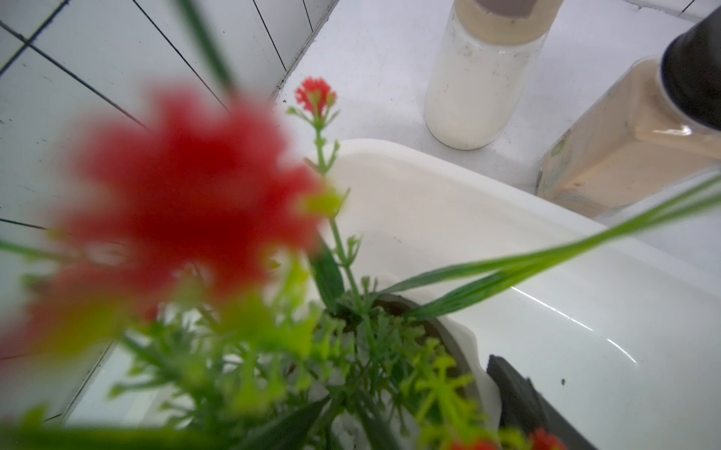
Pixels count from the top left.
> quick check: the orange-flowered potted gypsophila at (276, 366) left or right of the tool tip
left
